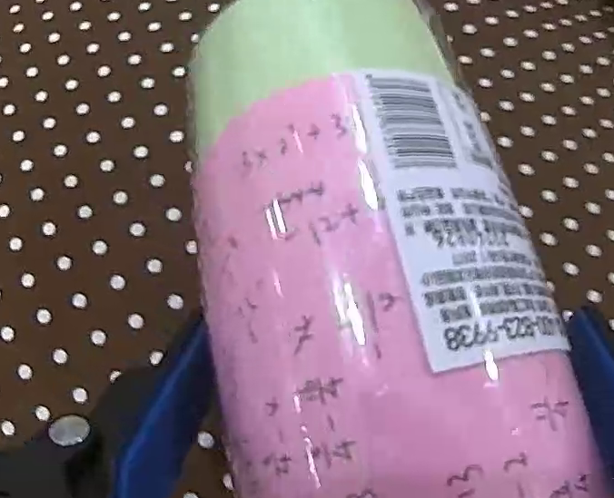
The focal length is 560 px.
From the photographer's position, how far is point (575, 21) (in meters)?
0.206

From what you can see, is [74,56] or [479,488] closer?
[479,488]

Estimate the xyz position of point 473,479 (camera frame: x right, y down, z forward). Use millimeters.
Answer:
(22, 33, 71)

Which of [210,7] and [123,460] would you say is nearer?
[123,460]

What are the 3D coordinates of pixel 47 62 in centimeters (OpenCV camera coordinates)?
(-9.1, -6.0, 17.1)

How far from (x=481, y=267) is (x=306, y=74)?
4.6 centimetres

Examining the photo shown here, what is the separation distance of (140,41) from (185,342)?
0.117 metres

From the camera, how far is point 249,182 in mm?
96

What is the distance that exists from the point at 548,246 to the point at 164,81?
0.438 feet

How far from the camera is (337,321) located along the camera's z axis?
0.082 meters

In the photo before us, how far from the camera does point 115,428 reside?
0.277ft

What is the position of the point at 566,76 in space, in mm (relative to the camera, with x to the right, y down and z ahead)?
(100, -66, 194)

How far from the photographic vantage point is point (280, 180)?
0.302ft

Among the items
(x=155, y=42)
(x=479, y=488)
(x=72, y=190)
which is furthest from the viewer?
(x=155, y=42)

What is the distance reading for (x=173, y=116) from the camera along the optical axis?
0.168 meters

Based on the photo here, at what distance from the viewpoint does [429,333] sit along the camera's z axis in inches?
3.12

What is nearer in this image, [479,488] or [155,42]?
[479,488]

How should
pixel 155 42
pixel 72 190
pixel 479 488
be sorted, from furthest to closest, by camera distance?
pixel 155 42 → pixel 72 190 → pixel 479 488

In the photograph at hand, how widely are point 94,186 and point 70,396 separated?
2.38 inches

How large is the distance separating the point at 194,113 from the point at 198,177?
16 millimetres

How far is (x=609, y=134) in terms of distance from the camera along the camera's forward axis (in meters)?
0.184

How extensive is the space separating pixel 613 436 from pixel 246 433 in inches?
2.40

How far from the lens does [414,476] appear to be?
0.072 m
